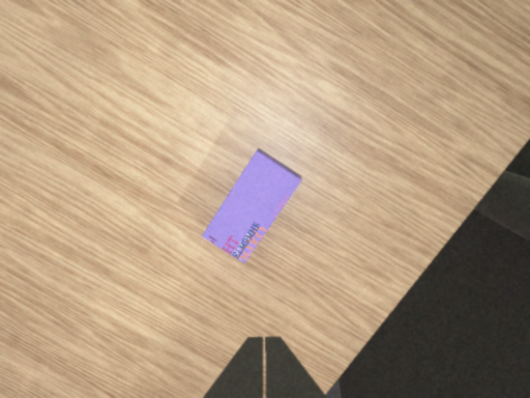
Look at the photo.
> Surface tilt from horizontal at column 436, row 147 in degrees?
0
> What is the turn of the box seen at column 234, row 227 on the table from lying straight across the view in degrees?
57
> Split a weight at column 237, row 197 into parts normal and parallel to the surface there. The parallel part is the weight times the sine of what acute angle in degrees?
0
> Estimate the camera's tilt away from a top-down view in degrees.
15
